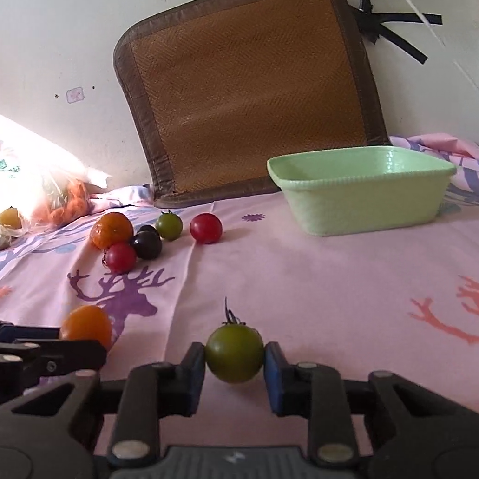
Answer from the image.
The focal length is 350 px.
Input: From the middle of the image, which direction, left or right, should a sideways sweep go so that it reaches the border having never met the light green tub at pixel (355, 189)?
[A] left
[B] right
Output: [A] left
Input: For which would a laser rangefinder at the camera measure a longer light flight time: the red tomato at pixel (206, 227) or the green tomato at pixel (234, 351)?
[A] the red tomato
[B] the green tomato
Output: [A] the red tomato
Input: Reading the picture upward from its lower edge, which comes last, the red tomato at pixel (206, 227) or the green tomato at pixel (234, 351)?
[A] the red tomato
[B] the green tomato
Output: [A] the red tomato
